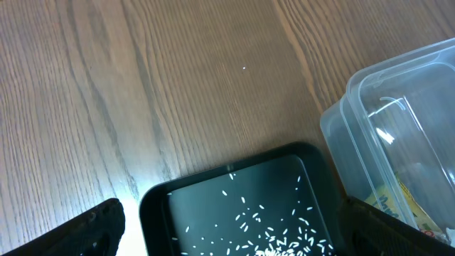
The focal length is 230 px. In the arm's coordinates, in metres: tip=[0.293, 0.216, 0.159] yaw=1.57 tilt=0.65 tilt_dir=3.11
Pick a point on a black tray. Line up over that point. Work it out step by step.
Black tray: at (187, 203)
Going straight down, the gripper lands at: (224, 188)
Error right in the picture ≈ -0.041 m
Error up in the picture ≈ -0.017 m
Picture right, in the arm's axes = (cos(yaw), sin(yaw)) = (cos(1.57), sin(1.57)) = (0.001, 1.000)
Picture up, in the arm's axes = (-sin(yaw), cos(yaw)) = (-1.000, 0.001)
Move = error right * picture right + error up * picture up = -0.041 * (0.001, 1.000) + (-0.017) * (-1.000, 0.001) = (0.017, -0.041) m
Target = tip + move = (0.293, 0.216) + (0.017, -0.041) = (0.310, 0.175) m
Length of the move = sqrt(0.017^2 + (-0.041)^2) = 0.044 m
Lined up already (within 0.02 m)? 0.044 >= 0.02, so no
